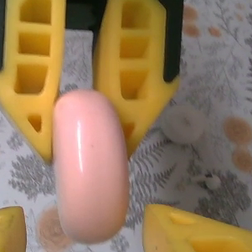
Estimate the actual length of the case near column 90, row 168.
About 44 mm
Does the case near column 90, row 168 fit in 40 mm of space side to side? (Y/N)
Y
